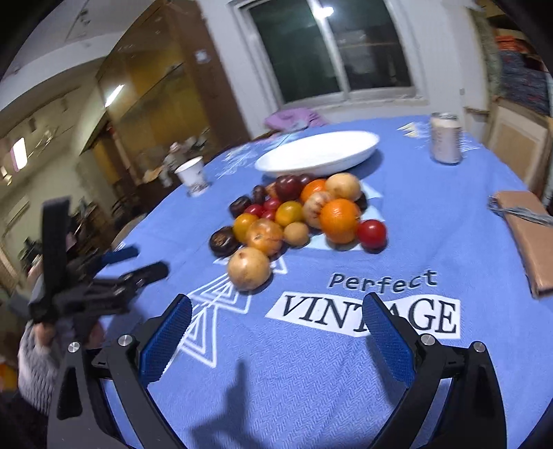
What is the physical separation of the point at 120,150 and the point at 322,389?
14.049 feet

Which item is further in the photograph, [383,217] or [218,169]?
[218,169]

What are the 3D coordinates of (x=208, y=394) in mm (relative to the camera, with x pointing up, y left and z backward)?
(-131, 57, -132)

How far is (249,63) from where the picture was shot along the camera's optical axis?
1182 millimetres

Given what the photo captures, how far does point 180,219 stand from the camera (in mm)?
425

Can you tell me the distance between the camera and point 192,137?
5.535 feet

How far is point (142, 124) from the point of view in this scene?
1.38 metres

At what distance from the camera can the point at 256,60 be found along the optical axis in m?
1.21

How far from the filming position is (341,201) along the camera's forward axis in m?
0.21

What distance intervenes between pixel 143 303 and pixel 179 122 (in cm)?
153.0

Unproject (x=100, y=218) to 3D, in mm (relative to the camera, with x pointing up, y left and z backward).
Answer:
(347, 3669, -3249)

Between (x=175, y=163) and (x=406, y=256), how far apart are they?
5.232 ft

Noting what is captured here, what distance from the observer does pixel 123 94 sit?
45.93 inches

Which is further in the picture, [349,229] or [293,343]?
[349,229]

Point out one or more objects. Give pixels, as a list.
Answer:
- grey knitted sleeve [36, 370]

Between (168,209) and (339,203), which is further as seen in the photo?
(168,209)

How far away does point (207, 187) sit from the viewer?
0.52 meters

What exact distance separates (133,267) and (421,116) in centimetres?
89.2
